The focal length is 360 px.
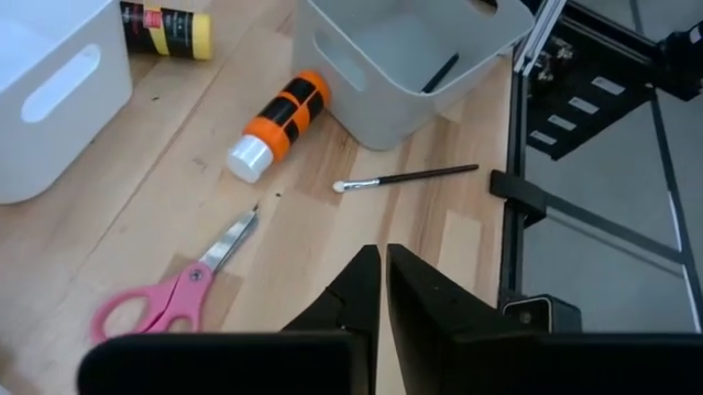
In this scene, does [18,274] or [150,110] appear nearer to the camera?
[18,274]

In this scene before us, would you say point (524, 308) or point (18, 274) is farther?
point (524, 308)

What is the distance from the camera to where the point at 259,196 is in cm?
26.0

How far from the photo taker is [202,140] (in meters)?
0.27

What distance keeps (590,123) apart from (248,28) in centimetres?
53.0

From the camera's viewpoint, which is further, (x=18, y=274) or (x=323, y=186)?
(x=323, y=186)

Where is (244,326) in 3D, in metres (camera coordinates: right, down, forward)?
(-0.066, 0.080, 0.219)

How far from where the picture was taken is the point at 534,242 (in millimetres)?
1406

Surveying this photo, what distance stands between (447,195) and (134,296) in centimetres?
24.1

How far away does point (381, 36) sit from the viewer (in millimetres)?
371

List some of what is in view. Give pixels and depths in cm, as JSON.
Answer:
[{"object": "pink scissors", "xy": [171, 296], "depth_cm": 21.0}]

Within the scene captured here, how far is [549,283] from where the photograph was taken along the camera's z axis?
133.6cm

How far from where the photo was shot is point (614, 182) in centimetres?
172.3

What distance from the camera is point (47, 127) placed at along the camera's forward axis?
0.20m

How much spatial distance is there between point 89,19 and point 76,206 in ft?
0.36

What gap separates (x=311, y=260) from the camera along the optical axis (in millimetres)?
250

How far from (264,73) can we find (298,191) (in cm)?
11.9

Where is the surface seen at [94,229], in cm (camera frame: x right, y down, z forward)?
(-16.0, 2.0, 22.0)
